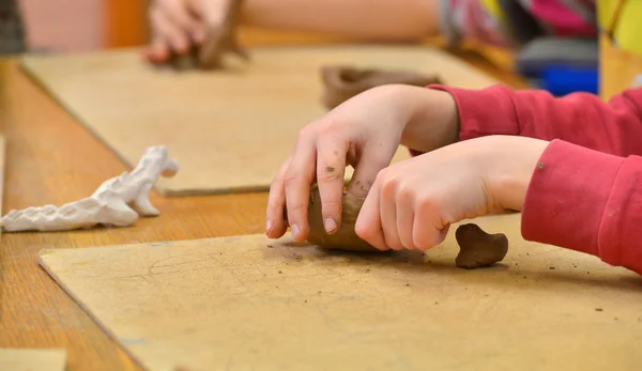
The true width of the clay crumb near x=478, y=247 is four centimetres.
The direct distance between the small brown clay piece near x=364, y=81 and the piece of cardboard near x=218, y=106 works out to seventeen centimetres.
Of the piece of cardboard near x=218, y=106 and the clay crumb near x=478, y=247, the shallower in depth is the clay crumb.
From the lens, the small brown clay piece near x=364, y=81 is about one hundred forty-nine centimetres away.
